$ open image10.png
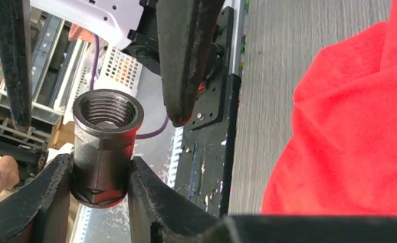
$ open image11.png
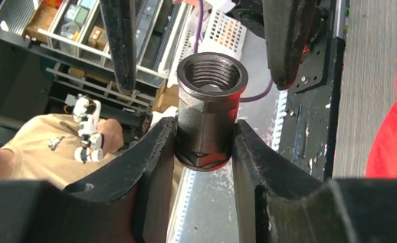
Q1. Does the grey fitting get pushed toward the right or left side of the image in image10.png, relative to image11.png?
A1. Left.

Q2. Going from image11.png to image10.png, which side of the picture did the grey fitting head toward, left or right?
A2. Left.

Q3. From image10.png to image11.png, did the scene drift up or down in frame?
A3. Up.

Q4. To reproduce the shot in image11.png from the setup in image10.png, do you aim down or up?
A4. Down.

